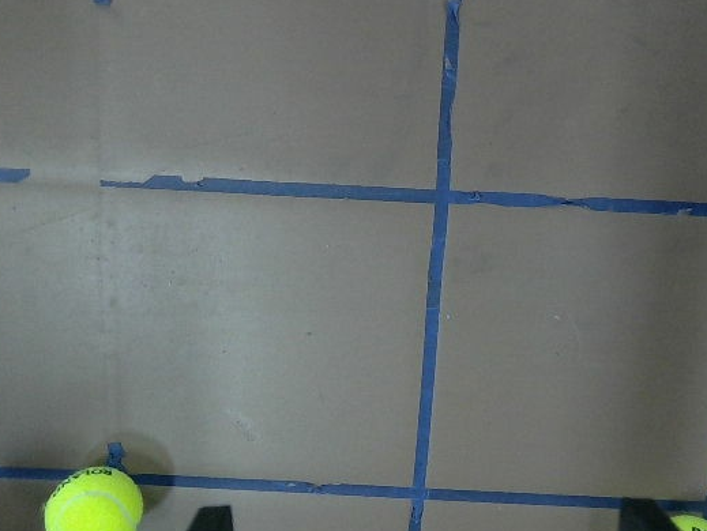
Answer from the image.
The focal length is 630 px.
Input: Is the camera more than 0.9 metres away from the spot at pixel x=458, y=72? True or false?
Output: false
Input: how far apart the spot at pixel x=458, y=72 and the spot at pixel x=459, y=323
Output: approx. 0.183 metres
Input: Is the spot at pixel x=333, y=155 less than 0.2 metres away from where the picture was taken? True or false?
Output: false
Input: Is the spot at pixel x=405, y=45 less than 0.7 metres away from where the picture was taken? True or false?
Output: true
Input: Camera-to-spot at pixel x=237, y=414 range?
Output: approx. 0.499 metres
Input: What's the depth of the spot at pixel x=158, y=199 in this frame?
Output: approx. 0.471 metres
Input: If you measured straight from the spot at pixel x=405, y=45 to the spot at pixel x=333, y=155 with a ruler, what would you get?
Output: approx. 0.092 metres
